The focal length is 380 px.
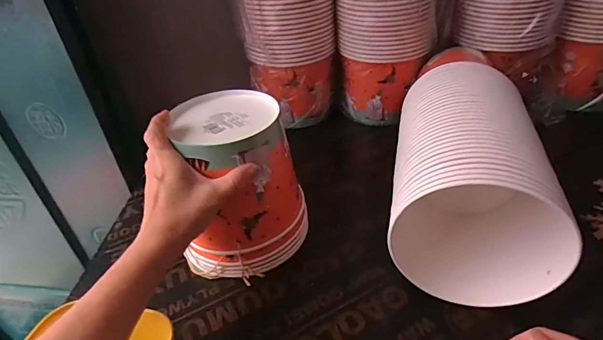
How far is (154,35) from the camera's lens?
611mm

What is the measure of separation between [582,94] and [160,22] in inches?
29.04

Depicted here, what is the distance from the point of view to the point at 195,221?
36.0 cm

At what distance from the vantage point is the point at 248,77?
0.70 metres

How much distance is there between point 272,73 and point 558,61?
51.3cm

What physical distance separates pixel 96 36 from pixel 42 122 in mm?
190

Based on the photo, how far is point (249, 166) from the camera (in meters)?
0.39

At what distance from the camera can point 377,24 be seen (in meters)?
0.59

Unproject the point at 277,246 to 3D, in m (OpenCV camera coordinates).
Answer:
(-0.028, 0.090, 0.454)

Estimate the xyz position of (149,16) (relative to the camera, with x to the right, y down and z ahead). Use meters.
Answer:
(-0.237, -0.240, 0.595)

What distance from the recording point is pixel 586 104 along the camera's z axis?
0.69m

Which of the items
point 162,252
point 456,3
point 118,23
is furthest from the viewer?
point 456,3

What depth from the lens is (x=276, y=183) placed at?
426mm

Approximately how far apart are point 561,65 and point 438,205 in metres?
0.42

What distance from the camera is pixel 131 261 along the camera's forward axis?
0.32 metres

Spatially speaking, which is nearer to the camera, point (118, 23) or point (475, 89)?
point (475, 89)

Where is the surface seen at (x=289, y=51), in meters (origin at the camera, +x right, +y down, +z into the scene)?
(-0.020, -0.201, 0.651)

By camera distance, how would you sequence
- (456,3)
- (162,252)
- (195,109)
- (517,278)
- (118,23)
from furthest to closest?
(456,3)
(118,23)
(195,109)
(517,278)
(162,252)

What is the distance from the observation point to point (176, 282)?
0.46 metres

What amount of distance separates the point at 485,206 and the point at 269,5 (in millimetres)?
436

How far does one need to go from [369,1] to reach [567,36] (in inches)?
14.06

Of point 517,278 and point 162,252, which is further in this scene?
point 517,278

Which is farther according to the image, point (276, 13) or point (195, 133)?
point (276, 13)
